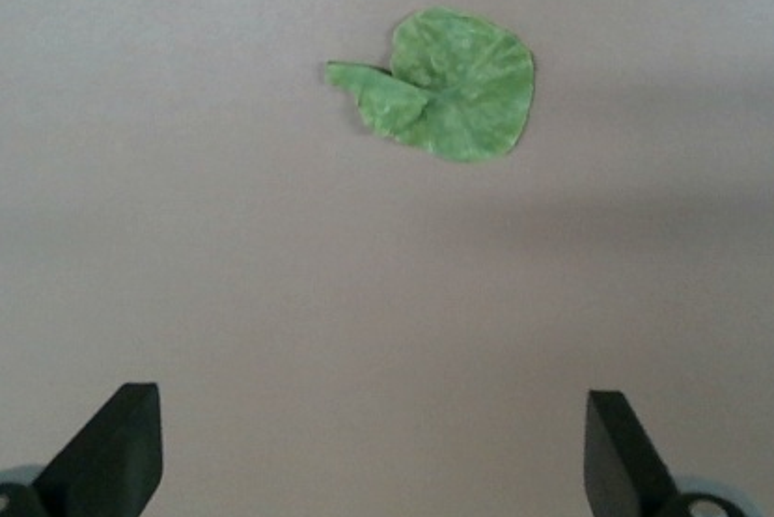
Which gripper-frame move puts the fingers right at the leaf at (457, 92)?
right: 1.4 inches, up: 2.9 inches, forward: 14.2 inches
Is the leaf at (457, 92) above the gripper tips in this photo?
yes
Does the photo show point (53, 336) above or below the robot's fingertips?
above
